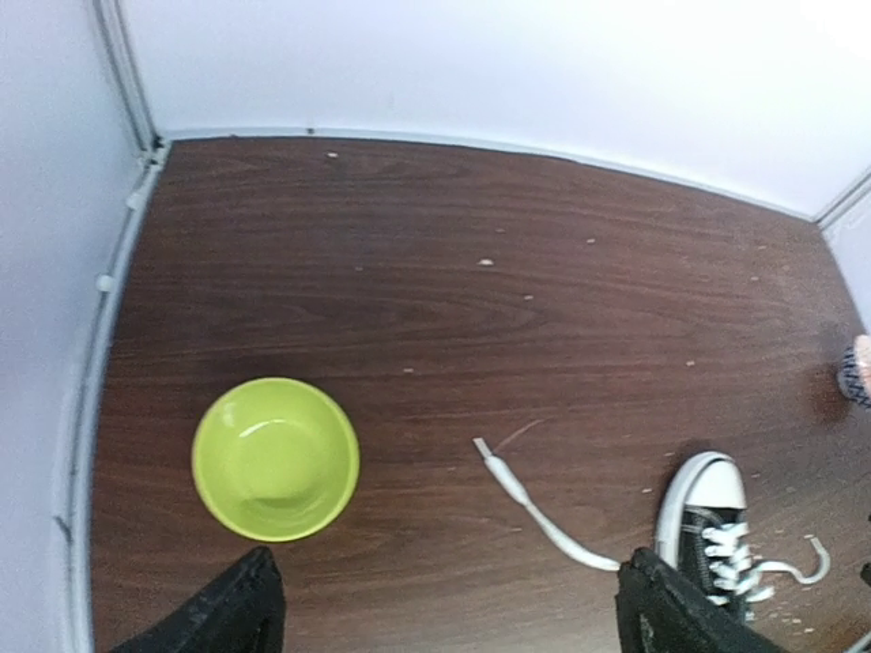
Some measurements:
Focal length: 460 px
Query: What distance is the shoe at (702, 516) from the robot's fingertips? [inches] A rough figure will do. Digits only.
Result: 14
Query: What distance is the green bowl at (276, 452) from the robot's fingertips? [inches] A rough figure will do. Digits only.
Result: 11
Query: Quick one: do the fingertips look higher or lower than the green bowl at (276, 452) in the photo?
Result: lower
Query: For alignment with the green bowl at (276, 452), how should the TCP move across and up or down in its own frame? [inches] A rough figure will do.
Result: left: 5, then down: 5
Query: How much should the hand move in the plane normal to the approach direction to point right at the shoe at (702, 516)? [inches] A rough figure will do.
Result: right: 9, then down: 8
